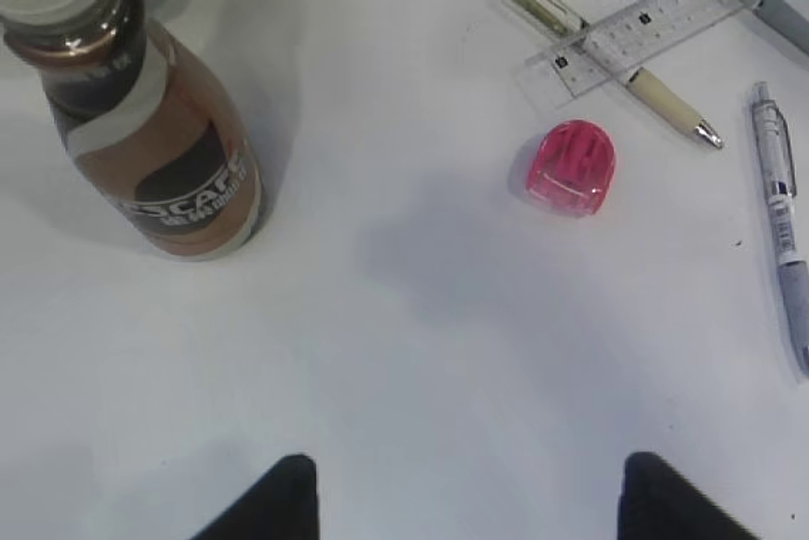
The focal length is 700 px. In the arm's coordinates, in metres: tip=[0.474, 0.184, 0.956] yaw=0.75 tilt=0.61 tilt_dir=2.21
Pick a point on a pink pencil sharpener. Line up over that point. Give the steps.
Pink pencil sharpener: at (571, 174)
Going straight down, the gripper lands at: (428, 492)
Gap right in the image: about 0.061 m
Gap up in the image: about 0.142 m
Image right, in the arm's axes = (cos(yaw), sin(yaw)) = (cos(0.75), sin(0.75)) = (0.732, 0.682)
Image up, in the arm's axes = (-sin(yaw), cos(yaw)) = (-0.682, 0.732)
Move = gap right * image right + gap up * image up = 0.061 * (0.732, 0.682) + 0.142 * (-0.682, 0.732) = (-0.052, 0.146) m
Target = tip + move = (0.474, 0.184) + (-0.052, 0.146) = (0.422, 0.330) m
Length of the move = sqrt((-0.052)^2 + 0.146^2) = 0.155 m
Lined up already (within 0.02 m)? 0.155 >= 0.02, so no
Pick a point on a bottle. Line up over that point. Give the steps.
Bottle: at (150, 127)
Going straight down, the gripper lands at: (428, 492)
Gap right in the image: about -0.092 m
Gap up in the image: about 0.111 m
Image right, in the arm's axes = (cos(yaw), sin(yaw)) = (cos(0.75), sin(0.75)) = (0.732, 0.682)
Image up, in the arm's axes = (-sin(yaw), cos(yaw)) = (-0.682, 0.732)
Move = gap right * image right + gap up * image up = -0.092 * (0.732, 0.682) + 0.111 * (-0.682, 0.732) = (-0.143, 0.019) m
Target = tip + move = (0.474, 0.184) + (-0.143, 0.019) = (0.331, 0.203) m
Length of the move = sqrt((-0.143)^2 + 0.019^2) = 0.144 m
Lined up already (within 0.02 m)? 0.144 >= 0.02, so no
